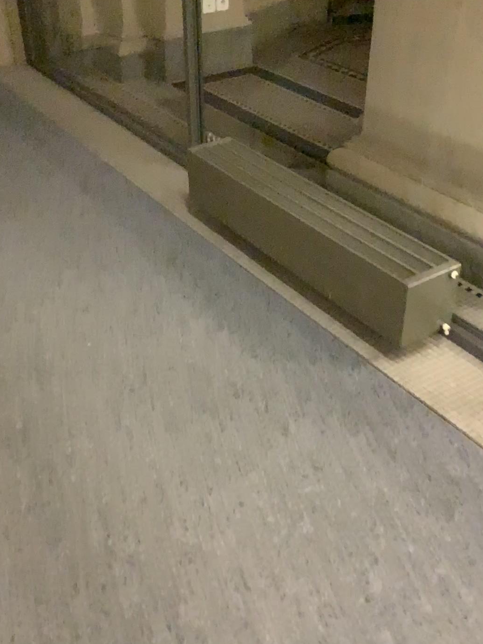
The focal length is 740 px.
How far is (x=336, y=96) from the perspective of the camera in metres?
4.22

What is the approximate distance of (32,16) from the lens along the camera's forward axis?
4.59 meters

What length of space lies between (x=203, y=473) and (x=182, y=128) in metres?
1.86

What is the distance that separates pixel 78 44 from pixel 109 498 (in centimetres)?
360

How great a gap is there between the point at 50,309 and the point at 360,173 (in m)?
1.32

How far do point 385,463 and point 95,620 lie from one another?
0.79 metres

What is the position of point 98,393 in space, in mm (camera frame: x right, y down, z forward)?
(-399, 201, 2060)

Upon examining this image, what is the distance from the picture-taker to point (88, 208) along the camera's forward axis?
3.03 metres

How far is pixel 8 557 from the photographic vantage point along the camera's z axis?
1.59 meters

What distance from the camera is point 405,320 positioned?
6.89 ft

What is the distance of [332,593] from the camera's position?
1523 mm

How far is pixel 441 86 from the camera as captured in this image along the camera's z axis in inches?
99.8

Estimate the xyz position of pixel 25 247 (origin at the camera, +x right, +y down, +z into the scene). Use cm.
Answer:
(-81, -28, 276)

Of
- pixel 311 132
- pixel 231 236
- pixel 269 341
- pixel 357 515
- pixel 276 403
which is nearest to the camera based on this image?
pixel 357 515

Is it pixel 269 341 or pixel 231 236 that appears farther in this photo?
pixel 231 236

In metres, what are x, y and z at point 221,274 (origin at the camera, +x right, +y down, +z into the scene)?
(-0.07, -0.16, 2.58)

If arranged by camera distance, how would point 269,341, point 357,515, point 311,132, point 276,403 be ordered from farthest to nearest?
point 311,132 → point 269,341 → point 276,403 → point 357,515

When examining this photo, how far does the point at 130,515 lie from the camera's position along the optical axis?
169cm

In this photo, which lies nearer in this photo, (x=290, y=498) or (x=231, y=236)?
(x=290, y=498)

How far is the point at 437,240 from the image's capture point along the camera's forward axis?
2.60 metres

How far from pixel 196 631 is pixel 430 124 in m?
1.91

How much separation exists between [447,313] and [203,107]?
2.21 metres
